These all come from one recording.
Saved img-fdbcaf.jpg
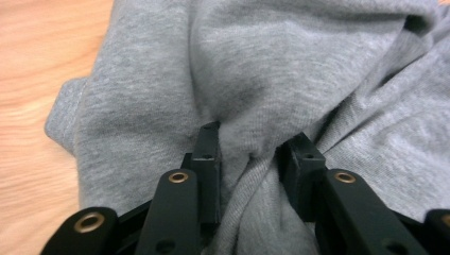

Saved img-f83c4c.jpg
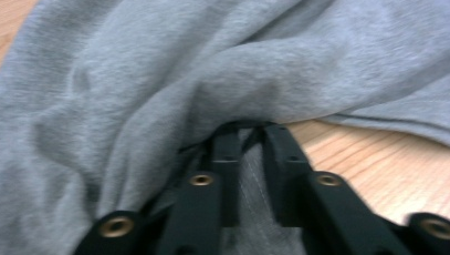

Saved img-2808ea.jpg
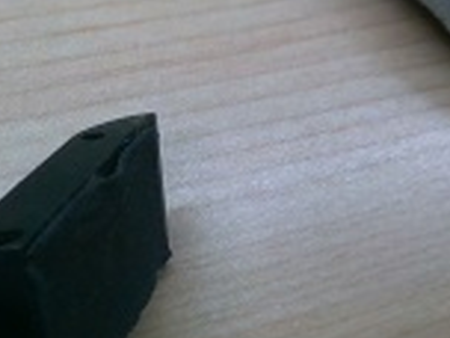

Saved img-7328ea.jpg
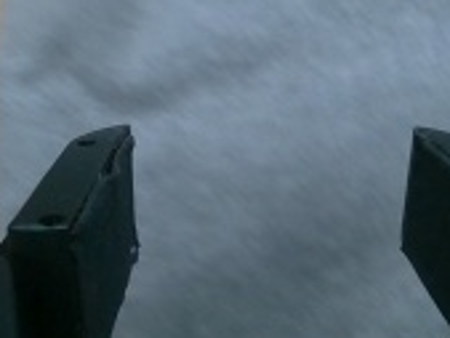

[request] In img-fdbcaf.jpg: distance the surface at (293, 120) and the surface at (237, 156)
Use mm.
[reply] 24 mm
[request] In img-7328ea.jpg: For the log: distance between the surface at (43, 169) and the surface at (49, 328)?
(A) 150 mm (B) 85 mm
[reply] (B) 85 mm
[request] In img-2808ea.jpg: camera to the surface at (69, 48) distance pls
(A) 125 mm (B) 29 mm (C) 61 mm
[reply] (A) 125 mm
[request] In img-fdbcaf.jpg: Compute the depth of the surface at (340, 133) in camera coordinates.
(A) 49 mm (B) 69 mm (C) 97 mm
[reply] (C) 97 mm
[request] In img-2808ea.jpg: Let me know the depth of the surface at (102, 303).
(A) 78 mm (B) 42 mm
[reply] (A) 78 mm
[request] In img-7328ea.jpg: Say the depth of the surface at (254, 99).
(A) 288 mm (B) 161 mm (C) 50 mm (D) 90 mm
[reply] (B) 161 mm
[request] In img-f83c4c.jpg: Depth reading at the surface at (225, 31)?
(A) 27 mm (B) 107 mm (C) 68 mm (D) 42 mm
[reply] (B) 107 mm
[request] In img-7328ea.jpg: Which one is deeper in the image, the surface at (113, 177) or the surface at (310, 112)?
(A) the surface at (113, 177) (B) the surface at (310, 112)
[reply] (B) the surface at (310, 112)
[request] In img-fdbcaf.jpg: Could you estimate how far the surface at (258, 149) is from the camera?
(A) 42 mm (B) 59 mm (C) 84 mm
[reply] (C) 84 mm
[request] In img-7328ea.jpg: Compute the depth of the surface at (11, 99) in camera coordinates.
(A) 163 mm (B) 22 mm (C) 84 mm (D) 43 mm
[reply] (A) 163 mm
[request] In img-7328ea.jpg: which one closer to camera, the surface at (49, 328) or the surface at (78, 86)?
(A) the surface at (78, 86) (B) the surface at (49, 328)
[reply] (B) the surface at (49, 328)
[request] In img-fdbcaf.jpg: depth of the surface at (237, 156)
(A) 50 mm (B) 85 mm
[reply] (B) 85 mm
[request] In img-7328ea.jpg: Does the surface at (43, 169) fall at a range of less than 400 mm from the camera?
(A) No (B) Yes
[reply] (B) Yes
